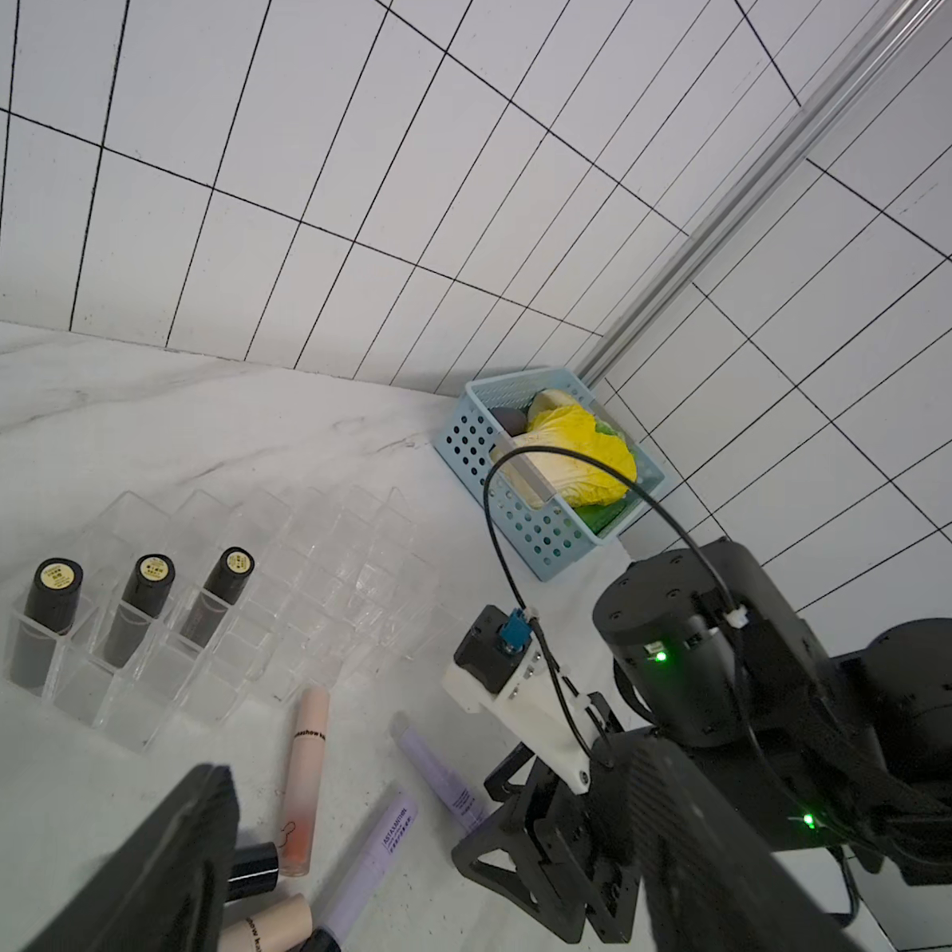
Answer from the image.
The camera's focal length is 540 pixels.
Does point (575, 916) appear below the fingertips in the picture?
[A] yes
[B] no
[A]
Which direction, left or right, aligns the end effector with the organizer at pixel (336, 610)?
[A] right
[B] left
[B]
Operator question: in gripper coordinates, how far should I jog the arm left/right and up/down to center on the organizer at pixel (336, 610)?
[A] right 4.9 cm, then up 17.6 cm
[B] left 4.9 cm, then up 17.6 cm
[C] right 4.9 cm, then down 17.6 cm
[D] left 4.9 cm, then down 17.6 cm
[D]
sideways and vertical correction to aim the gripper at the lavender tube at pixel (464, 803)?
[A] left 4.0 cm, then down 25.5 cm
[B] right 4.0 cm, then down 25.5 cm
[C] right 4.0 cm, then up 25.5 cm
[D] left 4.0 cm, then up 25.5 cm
[B]
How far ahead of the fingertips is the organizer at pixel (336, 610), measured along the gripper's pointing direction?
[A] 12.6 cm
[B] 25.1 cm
[B]
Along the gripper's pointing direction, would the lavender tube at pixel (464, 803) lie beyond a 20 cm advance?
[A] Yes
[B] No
[B]
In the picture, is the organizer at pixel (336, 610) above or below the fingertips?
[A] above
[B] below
[A]
